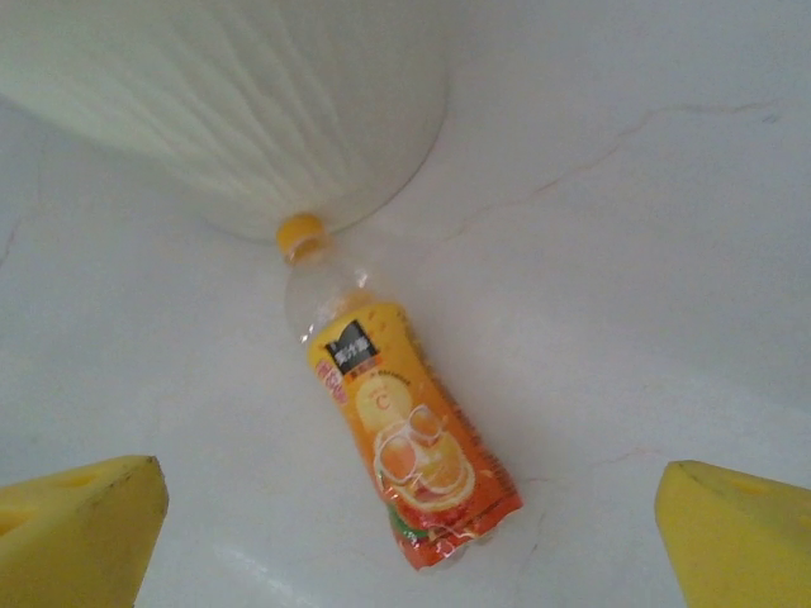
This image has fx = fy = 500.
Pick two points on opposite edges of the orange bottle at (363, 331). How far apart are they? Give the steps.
Actual size ~ 20.2 cm
Opposite edges: (306, 215), (468, 540)
Size in pixels = sqrt((468 - 306)**2 + (540 - 215)**2) = 363 px
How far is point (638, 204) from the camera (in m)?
0.30
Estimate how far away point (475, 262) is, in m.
0.31
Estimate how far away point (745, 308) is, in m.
0.27
